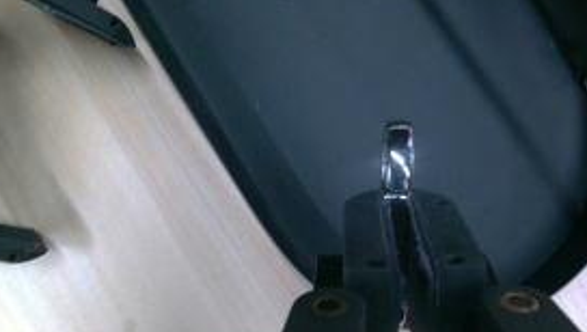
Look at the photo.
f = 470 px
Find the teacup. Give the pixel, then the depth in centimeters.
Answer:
I can't spot any teacup.
Measure how far pixel (x=39, y=14) and pixel (x=564, y=76) are from each other. A rough figure will do.
Answer:
24 centimeters
Find a dark oval tray. Give the pixel, then the depth in centimeters.
Answer:
(x=499, y=83), 20 centimeters
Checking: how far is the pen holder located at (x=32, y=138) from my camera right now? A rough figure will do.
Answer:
I don't see any pen holder in this image.
